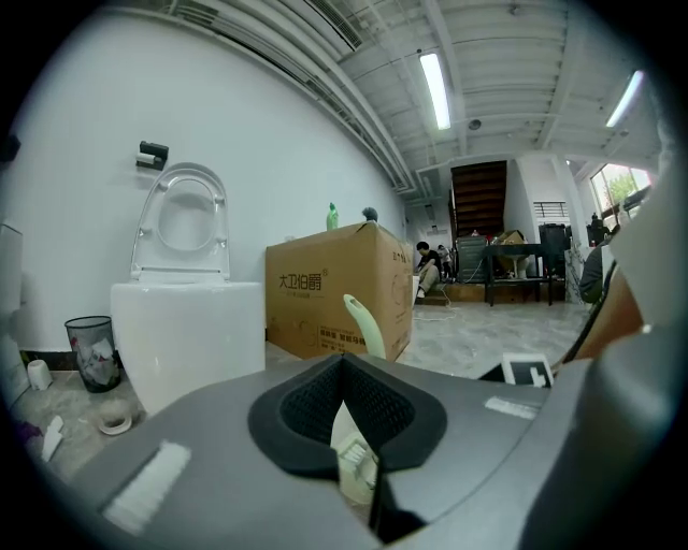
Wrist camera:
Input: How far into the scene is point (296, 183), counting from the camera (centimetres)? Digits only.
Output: 128.1
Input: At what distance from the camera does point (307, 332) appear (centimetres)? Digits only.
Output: 78.3
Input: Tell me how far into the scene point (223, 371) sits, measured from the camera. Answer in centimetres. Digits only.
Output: 21.4
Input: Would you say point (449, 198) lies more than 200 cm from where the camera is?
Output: yes
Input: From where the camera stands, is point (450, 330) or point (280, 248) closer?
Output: point (280, 248)
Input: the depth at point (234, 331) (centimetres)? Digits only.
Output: 23.7
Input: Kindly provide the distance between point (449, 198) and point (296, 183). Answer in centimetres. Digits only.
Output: 442.9
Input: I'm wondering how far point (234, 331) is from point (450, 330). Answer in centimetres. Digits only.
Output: 144.8
